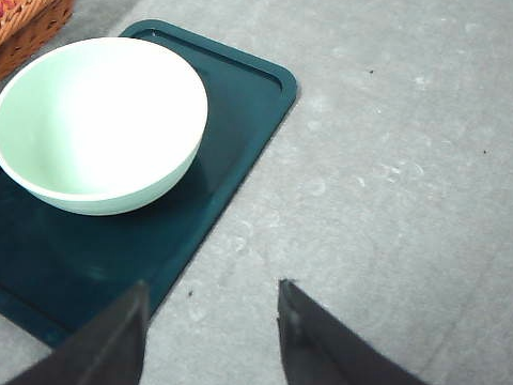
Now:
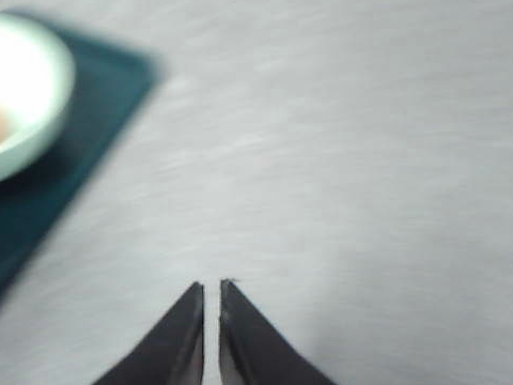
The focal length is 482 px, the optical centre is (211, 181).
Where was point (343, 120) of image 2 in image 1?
[509, 151]
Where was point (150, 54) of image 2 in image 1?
[289, 67]
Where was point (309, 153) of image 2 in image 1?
[467, 189]
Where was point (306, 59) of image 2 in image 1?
[465, 75]
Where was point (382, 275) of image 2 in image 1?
out of view
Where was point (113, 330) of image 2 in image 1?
[251, 371]
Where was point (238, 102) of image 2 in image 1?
[386, 124]
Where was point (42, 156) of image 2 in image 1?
[182, 175]
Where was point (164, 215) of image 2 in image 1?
[303, 249]
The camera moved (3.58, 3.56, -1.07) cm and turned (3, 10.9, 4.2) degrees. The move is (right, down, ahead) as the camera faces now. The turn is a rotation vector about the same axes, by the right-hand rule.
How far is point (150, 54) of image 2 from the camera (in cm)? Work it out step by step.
In image 1: (289, 67)
Lens distortion: small
Without the rotation = (289, 67) rotated by (-3, -10.9, -4.2) degrees = (189, 93)
Disparity in x = 189 − 150 = 39 px
Pixels from centre = 189 − 211 = -22 px
Depth = (focal length × move right − pixels from centre × move ahead) ÷ disparity = (482 × 3.58 − (-22) × (-1.07)) ÷ 39 = (1725.56 − 23.54) ÷ 39 = 1702.02 ÷ 39 = 43.6 cm
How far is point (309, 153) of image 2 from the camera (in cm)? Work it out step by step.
In image 1: (467, 189)
Lens distortion: small
Without the rotation = (467, 189) rotated by (-3, -10.9, -4.2) degrees = (360, 199)
Disparity in x = 360 − 309 = 51 px
Pixels from centre = 360 − 211 = 149 px
Depth = (focal length × move right − pixels from centre × move ahead) ÷ disparity = (482 × 3.58 − 149 × (-1.07)) ÷ 51 = (1725.56 − (-159.43)) ÷ 51 = 1884.99 ÷ 51 = 37.0 cm
